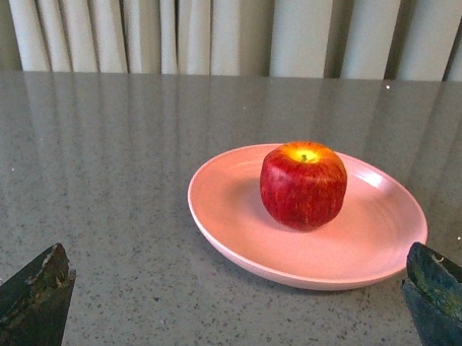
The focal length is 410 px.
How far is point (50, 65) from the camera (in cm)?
73.7
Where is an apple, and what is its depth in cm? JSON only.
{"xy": [303, 183], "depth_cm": 31.0}
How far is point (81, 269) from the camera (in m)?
0.31
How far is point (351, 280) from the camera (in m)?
0.26
